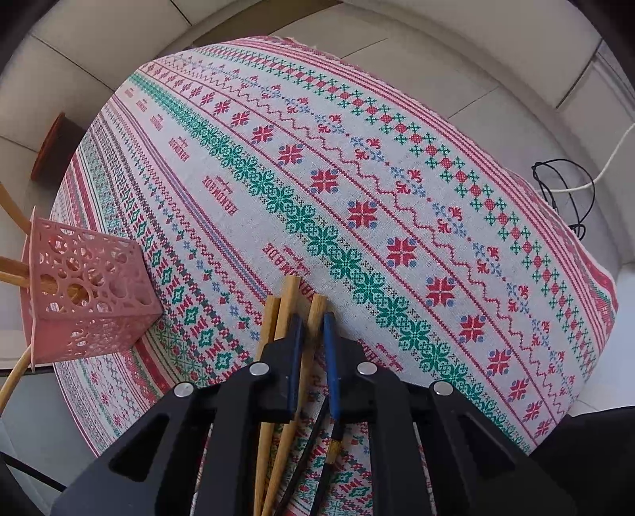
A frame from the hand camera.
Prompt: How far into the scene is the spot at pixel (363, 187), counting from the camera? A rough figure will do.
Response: about 5 inches

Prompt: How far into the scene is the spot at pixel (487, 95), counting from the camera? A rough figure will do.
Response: about 14 inches

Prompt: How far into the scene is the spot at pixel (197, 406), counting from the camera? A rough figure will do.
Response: about 2 inches

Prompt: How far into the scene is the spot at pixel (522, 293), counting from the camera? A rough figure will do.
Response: about 4 inches

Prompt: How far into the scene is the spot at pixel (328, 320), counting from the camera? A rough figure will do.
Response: about 4 inches

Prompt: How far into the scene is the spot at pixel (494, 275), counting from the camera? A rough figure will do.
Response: about 4 inches

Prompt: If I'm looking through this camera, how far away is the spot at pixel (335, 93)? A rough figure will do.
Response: about 5 inches

